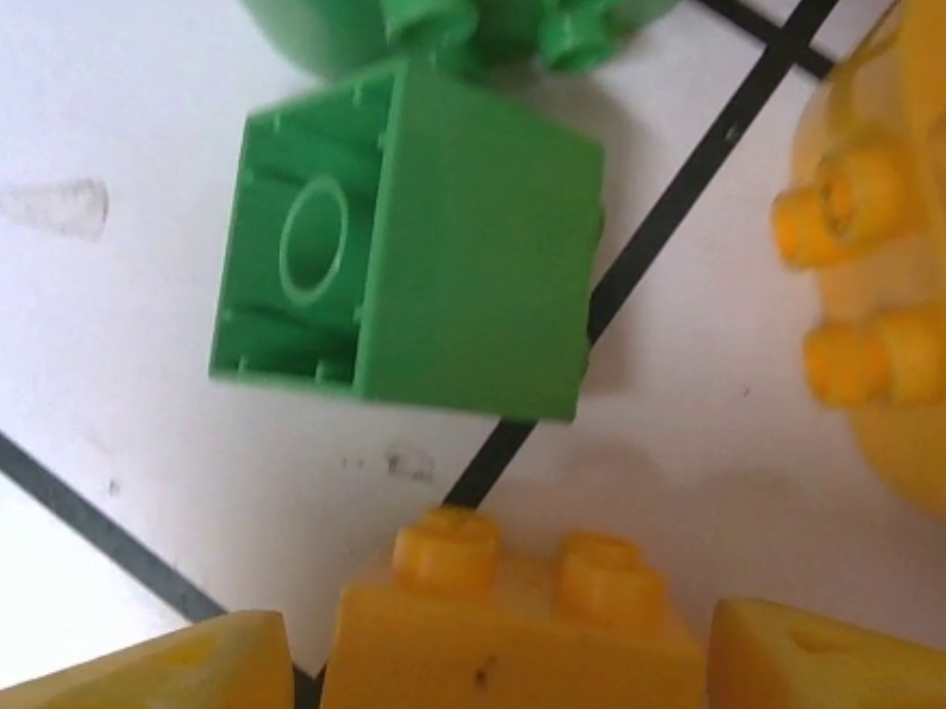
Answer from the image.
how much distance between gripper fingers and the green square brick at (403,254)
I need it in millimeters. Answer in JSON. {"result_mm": 46}
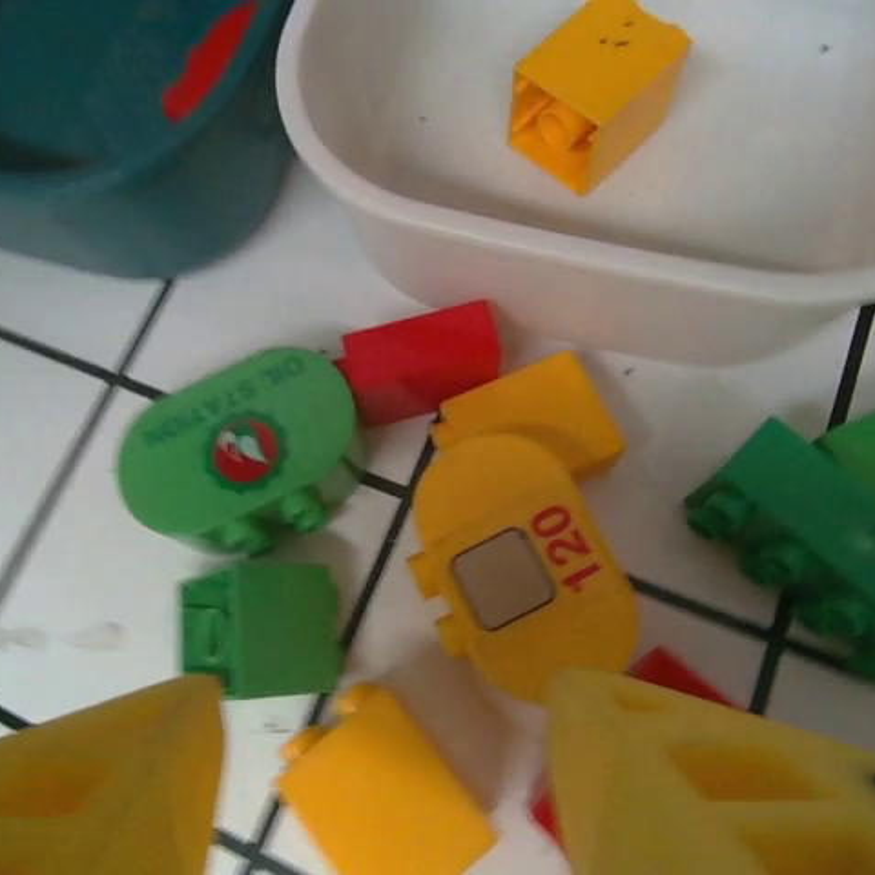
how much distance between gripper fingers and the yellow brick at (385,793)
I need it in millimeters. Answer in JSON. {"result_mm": 71}
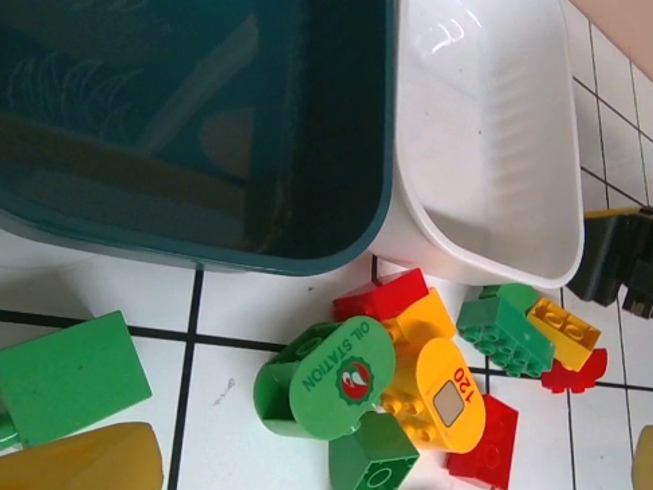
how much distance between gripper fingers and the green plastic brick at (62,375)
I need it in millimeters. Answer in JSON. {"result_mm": 125}
